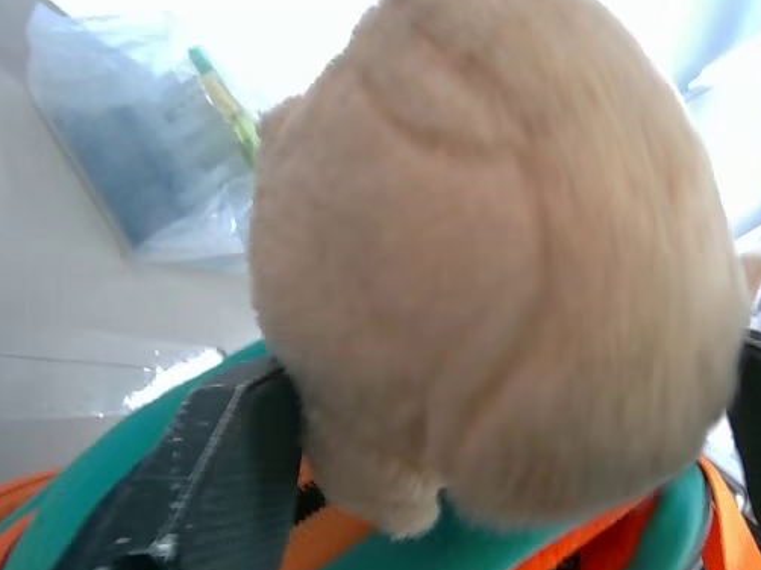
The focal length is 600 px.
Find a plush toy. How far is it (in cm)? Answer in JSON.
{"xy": [490, 264], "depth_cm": 6.8}
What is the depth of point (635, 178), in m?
0.070
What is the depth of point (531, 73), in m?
0.070
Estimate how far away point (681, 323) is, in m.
0.071
